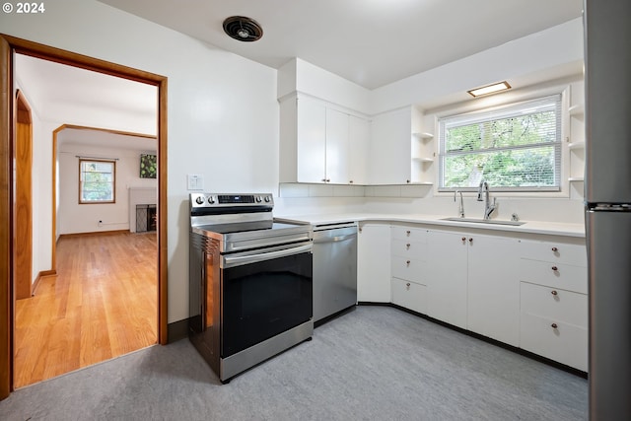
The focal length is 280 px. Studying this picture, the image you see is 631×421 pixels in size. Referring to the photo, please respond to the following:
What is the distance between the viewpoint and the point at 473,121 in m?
2.89

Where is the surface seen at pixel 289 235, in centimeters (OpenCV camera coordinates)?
(-19, 18, 205)

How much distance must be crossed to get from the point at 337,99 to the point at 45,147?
3.85 m

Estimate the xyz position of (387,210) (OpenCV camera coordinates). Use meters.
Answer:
(0.92, 0.00, 3.53)

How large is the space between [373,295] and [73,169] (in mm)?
7967

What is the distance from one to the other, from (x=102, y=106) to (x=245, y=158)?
8.64 ft

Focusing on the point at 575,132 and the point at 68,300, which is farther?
the point at 68,300

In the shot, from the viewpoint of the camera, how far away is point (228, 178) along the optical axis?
97.4 inches

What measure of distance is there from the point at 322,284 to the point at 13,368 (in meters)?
2.04

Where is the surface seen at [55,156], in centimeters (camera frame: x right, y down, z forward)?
(-355, -74, 380)

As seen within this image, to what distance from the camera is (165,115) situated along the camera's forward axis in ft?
6.94

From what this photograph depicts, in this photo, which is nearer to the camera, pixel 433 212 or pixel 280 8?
pixel 280 8

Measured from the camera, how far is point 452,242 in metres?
2.35

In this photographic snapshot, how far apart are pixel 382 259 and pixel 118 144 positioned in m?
7.25

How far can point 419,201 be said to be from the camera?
322cm

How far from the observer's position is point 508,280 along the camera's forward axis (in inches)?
80.1

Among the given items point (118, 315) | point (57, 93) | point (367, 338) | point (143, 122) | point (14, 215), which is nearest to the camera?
point (14, 215)

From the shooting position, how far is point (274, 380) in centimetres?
174

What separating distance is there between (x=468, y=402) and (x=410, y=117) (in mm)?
2550

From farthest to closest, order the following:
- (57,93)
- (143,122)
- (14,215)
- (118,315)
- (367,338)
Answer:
(143,122) > (57,93) > (118,315) > (367,338) > (14,215)

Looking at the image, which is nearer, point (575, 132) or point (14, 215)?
point (14, 215)

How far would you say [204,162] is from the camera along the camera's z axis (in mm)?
2324

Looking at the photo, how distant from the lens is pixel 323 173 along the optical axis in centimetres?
291
